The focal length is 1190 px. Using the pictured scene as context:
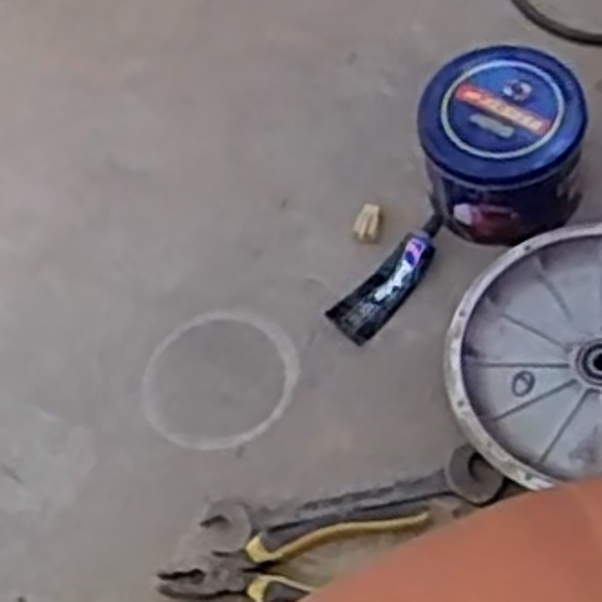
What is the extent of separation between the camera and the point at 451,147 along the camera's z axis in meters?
0.859

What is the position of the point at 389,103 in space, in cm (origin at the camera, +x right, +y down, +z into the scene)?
(7.3, -16.1, 99.0)

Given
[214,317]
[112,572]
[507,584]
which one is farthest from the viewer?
[214,317]

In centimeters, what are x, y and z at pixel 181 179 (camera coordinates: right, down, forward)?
(-9.7, -9.8, 98.6)

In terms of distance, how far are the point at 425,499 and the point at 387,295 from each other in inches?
6.57

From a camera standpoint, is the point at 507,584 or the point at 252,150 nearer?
the point at 507,584

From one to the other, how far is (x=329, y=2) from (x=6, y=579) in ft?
1.809

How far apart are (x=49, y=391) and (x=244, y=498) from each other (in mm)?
184

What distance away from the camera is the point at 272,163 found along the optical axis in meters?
0.981

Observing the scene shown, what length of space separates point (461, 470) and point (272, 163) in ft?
1.036

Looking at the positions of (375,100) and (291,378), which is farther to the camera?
(375,100)

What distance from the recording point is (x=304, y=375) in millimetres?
885

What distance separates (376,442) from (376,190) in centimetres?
21.8

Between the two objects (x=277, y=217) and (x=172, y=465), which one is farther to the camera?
(x=277, y=217)

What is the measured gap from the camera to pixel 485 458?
798mm

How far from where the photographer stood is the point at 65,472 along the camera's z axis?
0.877 metres

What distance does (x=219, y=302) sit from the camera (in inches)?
36.68

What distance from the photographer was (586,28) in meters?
0.967

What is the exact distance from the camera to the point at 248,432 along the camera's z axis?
0.869 m

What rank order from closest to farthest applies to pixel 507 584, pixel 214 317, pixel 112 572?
pixel 507 584, pixel 112 572, pixel 214 317

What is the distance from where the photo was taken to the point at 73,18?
110.7cm

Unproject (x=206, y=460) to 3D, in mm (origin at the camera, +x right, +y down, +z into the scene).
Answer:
(-68, 115, 861)

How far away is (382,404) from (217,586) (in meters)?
0.177
